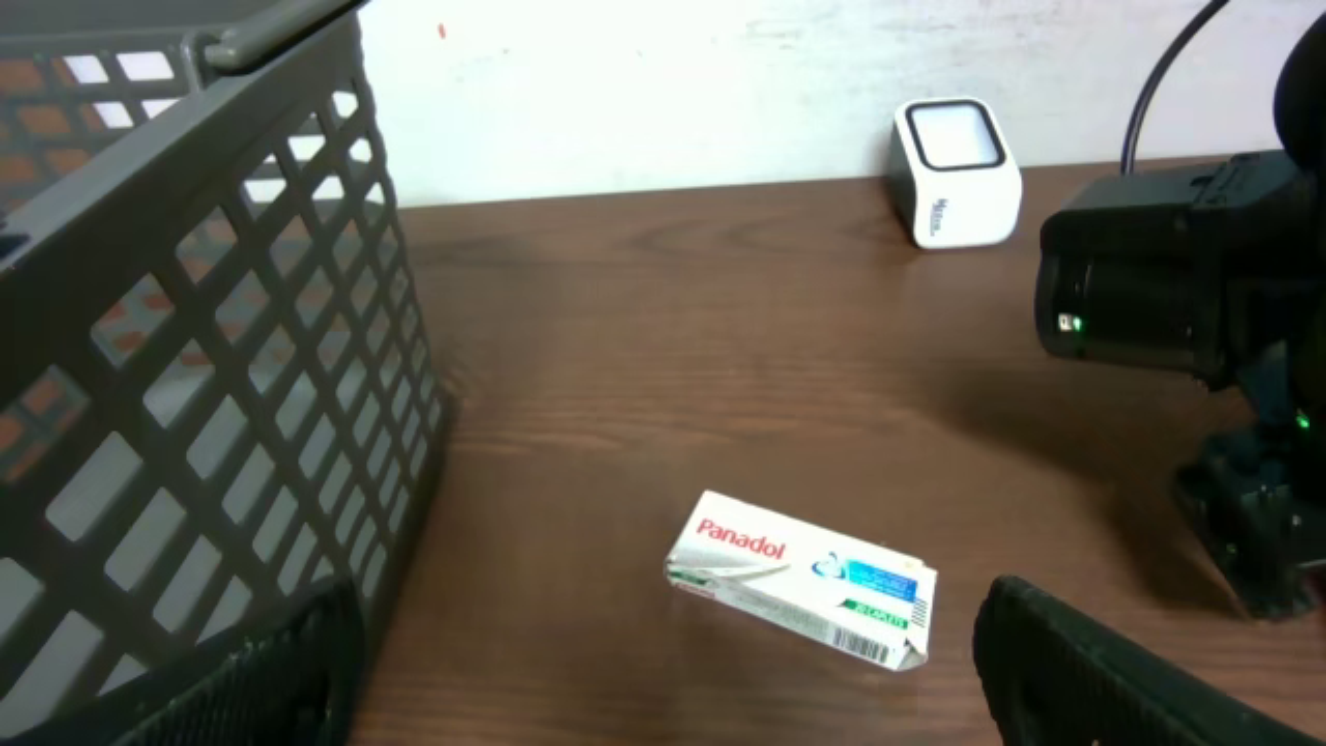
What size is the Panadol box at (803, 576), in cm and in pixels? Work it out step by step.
Actual span ≈ 12.7 cm
Edge pixels: (682, 531), (928, 623)
Span in pixels = √((928 − 682)² + (623 − 531)²) = 263 px
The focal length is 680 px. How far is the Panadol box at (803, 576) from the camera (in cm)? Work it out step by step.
Distance = focal length × actual span / span in pixels = 680 × 12.7 / 263 = 32.8 cm
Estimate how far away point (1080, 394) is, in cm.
44.8
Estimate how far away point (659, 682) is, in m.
0.325
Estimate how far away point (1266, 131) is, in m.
0.648
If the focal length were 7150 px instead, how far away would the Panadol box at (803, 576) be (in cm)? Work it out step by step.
Distance = focal length × actual span / span in pixels = 7150 × 12.7 / 263 = 345.3 cm
